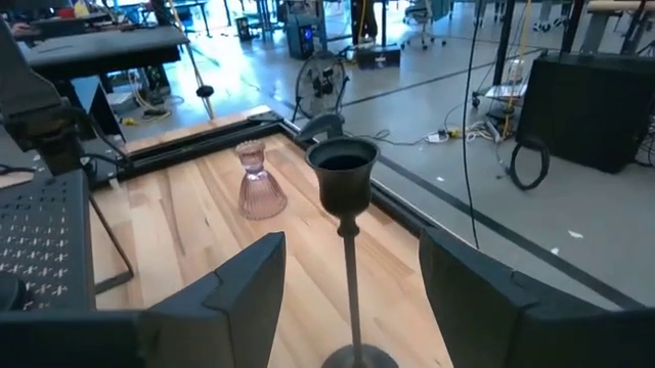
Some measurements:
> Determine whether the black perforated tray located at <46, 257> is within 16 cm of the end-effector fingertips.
No.
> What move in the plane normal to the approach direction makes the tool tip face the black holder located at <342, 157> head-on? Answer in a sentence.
In the wrist camera view, aligning the jaws with the black holder located at <342, 157> takes a move of 0.3 cm to the left and 1.4 cm up.
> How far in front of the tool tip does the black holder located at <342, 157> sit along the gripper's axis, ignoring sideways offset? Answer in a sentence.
Counting only the direction the gripper points, the black holder located at <342, 157> is ahead of the jaw tips by 5.2 cm.
